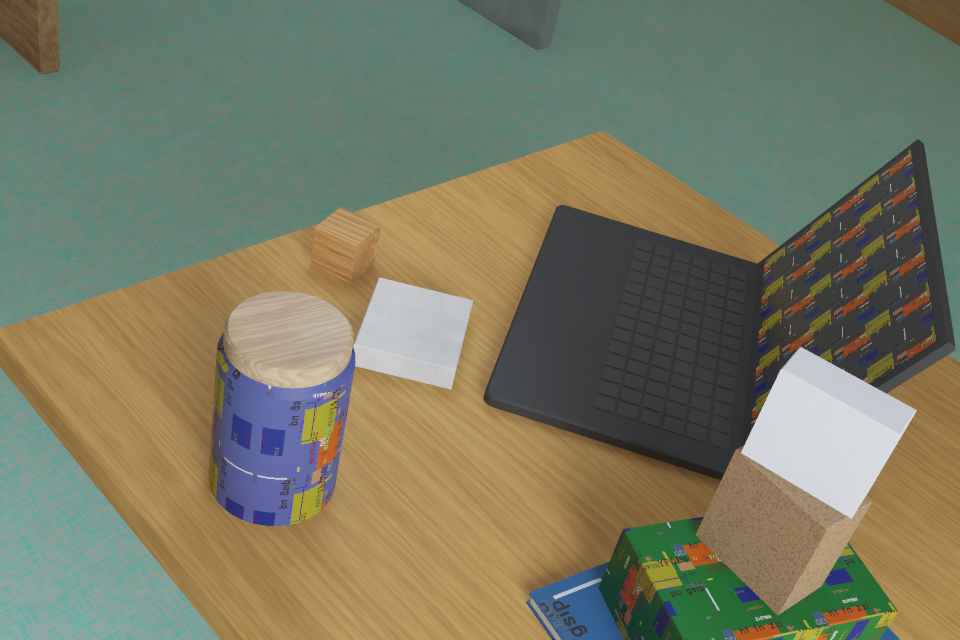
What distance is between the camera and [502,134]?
2.517m

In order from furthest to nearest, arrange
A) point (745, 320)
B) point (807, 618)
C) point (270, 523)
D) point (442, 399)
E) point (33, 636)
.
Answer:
point (33, 636)
point (745, 320)
point (442, 399)
point (270, 523)
point (807, 618)

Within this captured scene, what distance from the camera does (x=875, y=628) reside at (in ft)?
2.343

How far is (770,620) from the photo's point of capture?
68.2cm

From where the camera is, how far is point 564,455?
86.5cm

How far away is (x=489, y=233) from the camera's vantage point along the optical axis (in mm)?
1084

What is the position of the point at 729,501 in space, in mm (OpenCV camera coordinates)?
(153, 112, 692)

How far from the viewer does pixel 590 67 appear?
2.883 metres

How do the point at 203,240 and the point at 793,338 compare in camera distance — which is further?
the point at 203,240

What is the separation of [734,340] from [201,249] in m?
1.220

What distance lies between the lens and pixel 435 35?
2.852m

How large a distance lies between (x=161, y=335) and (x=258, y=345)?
0.757 feet

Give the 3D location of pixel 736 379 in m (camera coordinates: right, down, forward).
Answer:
(0.219, 0.051, 0.961)

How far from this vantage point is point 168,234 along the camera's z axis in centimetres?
199.5

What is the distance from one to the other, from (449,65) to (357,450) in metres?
2.037

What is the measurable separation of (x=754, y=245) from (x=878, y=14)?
9.197 ft

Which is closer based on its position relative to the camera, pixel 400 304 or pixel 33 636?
pixel 400 304
